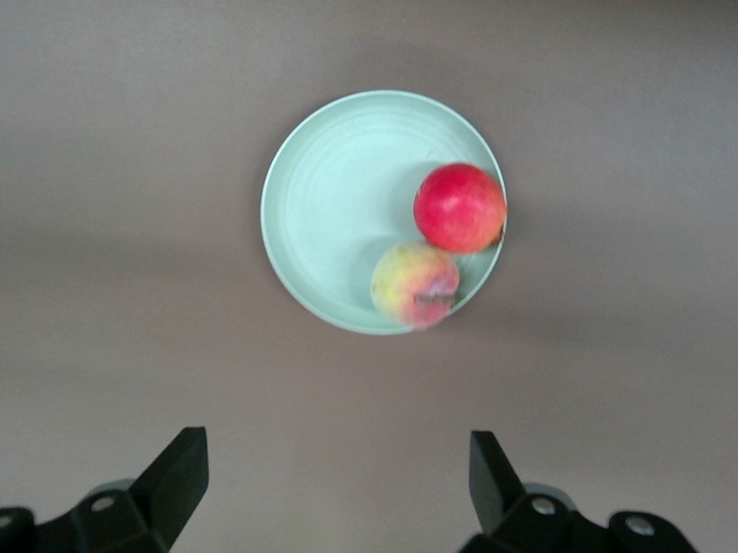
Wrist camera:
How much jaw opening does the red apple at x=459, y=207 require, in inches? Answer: 3.2in
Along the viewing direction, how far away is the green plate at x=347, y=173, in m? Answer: 0.421m
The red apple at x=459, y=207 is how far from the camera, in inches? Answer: 14.5in
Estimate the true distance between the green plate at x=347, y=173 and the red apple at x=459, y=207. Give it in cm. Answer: 11.7cm
